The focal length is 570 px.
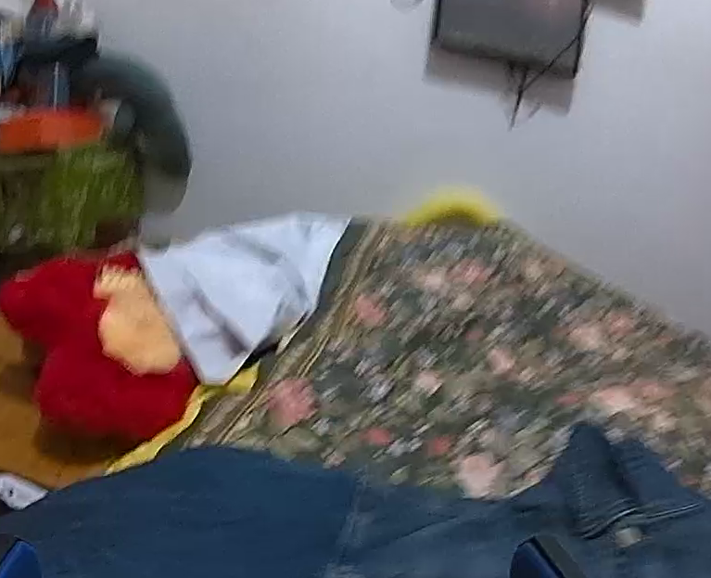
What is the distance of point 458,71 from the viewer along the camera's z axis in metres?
1.535

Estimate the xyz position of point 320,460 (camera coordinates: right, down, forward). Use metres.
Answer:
(-0.029, 0.149, 0.480)

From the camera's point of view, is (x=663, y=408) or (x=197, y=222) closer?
(x=663, y=408)

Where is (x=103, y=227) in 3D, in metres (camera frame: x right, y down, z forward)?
(-0.740, -0.201, 1.575)

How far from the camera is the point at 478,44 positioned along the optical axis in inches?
56.25

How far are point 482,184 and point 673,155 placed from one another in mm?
604

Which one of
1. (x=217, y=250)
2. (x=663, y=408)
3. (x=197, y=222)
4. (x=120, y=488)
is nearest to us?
(x=120, y=488)

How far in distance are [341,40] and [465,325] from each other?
1.123m

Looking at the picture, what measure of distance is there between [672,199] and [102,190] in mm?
1681

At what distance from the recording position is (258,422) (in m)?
0.479

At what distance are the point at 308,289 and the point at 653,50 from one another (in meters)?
1.309

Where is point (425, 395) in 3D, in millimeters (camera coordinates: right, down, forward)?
(74, 109, 586)

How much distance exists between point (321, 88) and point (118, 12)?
29.07 inches

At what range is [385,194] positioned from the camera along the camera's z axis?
1699mm

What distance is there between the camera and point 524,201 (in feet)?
5.333

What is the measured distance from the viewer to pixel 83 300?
1.925 feet

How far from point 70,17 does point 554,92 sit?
140.2 cm

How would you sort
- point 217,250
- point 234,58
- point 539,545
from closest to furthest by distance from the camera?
point 539,545
point 217,250
point 234,58

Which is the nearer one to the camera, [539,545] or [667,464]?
[539,545]

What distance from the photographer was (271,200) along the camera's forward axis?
1.768 meters

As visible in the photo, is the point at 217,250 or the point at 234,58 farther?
the point at 234,58

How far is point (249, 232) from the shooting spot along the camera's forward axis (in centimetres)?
94.9

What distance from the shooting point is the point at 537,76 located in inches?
58.68
